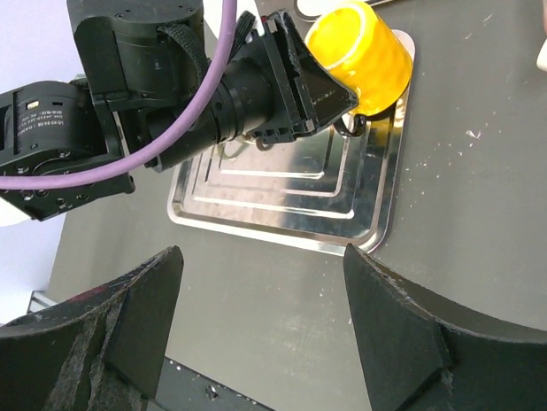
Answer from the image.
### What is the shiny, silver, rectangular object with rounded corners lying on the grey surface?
A metal tray

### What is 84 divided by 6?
14

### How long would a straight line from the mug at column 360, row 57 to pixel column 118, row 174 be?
Roughly 0.226 m.

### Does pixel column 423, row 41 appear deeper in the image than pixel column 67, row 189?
Yes.

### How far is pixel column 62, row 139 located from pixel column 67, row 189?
Roughly 0.035 m.

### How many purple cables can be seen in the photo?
There is one purple cable.

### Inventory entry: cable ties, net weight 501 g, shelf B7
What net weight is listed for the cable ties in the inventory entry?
501 g

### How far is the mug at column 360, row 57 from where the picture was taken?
Roughly 0.302 m.

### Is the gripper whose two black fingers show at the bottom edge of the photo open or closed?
The gripper is open.

